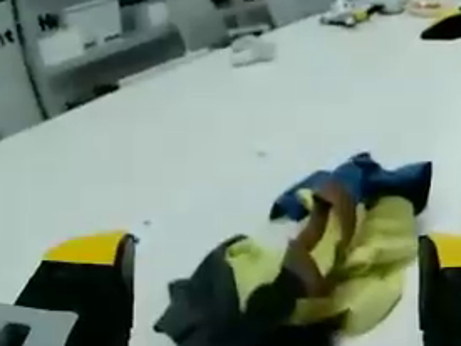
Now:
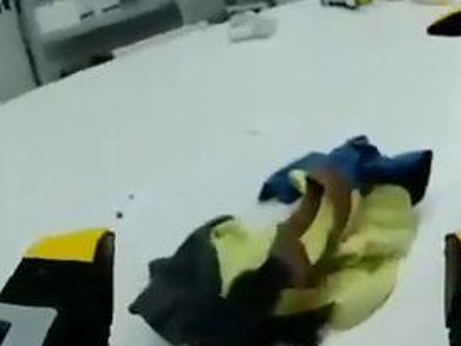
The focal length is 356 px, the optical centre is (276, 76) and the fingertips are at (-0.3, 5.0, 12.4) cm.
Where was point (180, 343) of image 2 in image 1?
out of view
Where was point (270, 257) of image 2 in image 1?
[283, 271]
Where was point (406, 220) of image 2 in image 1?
[410, 229]
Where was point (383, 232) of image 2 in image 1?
[389, 241]
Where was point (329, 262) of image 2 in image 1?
[339, 273]
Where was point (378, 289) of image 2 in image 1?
[388, 295]
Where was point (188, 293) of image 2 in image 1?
[207, 310]
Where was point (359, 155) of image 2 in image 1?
[362, 171]
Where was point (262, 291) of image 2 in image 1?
[276, 302]
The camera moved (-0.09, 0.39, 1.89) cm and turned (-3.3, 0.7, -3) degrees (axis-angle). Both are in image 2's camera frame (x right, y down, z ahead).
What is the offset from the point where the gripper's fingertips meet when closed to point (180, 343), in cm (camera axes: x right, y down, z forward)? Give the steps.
Match in image 1: out of view, so can't triangulate
Depth: about 17.6 cm
Right of the camera: about -6.2 cm
Down from the camera: about 17.2 cm
From the fingertips = (right, down, depth) - fingertips = (-6.2, 17.2, 17.6) - (-0.3, 5.0, 12.4) = (-5.9, 12.2, 5.2) cm
If I closed now, would that point be between the fingertips? no
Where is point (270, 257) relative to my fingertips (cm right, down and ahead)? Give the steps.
Match in image 1: (283, 271)
Lens distortion: too large to triangulate
Depth: about 18.3 cm
Right of the camera: about -0.3 cm
Down from the camera: about 10.2 cm
From the fingertips = (right, down, depth) - fingertips = (-0.3, 10.2, 18.3) - (-0.3, 5.0, 12.4) = (0.0, 5.2, 5.9) cm
If I closed now, would that point be between the fingertips? no
